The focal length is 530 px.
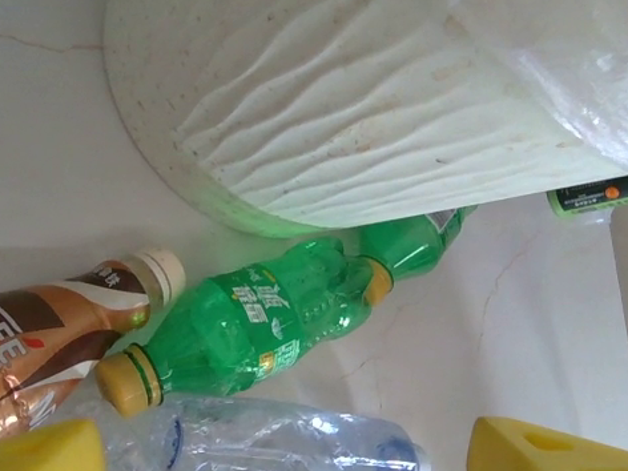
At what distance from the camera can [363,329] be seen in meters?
0.383

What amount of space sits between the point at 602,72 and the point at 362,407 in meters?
0.290

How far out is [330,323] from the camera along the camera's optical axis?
29.2 cm

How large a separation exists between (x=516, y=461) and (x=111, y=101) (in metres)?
0.278

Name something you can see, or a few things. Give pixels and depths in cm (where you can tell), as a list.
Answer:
- small green cylinder (608, 194): 55.6 cm
- clear bottle (289, 458)
- green bottle (249, 325): 25.4 cm

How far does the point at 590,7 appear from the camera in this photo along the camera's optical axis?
11.7 centimetres

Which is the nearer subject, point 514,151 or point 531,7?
point 531,7

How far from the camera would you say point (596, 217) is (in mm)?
671

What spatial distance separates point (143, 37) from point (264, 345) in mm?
158

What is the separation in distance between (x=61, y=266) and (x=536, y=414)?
0.451 m

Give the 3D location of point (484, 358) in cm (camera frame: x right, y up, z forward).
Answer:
(15.1, -10.9, 47.1)

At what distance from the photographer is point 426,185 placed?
219mm

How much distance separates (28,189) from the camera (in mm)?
252

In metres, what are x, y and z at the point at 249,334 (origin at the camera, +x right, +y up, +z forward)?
(-0.032, -0.048, 0.253)

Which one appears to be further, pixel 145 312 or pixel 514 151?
pixel 145 312

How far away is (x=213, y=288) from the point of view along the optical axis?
0.847ft

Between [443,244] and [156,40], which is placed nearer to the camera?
[156,40]

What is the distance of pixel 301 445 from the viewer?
0.272m
